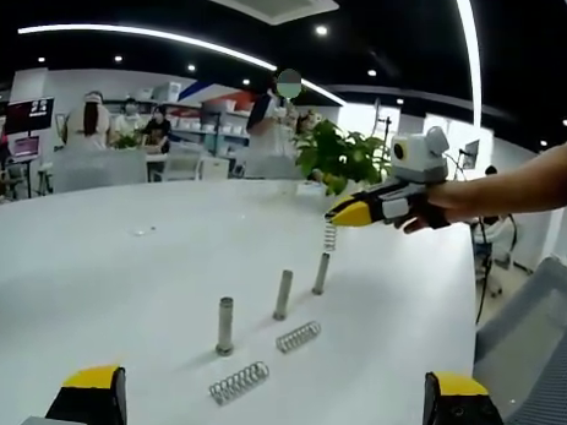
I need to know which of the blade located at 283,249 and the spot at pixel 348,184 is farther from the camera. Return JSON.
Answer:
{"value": null}
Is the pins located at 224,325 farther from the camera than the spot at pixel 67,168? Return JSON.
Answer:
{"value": false}
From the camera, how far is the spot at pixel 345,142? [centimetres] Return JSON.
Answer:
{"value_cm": 88.8}
